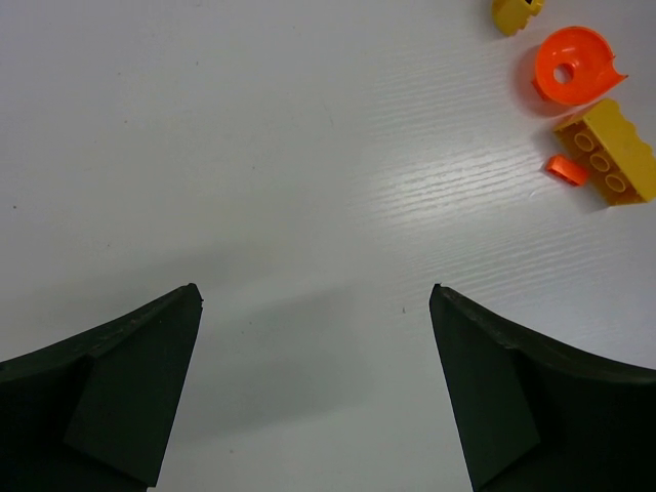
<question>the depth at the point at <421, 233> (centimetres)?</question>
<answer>roughly 26.0 centimetres</answer>
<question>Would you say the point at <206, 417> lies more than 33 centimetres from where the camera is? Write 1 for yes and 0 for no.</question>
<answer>0</answer>
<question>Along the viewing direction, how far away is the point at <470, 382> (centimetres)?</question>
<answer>roughly 10.9 centimetres</answer>
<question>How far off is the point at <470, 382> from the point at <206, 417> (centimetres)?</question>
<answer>roughly 20.8 centimetres</answer>
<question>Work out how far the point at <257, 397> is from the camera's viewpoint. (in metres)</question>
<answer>roughly 0.261 metres</answer>
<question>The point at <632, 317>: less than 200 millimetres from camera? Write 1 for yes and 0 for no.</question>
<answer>0</answer>
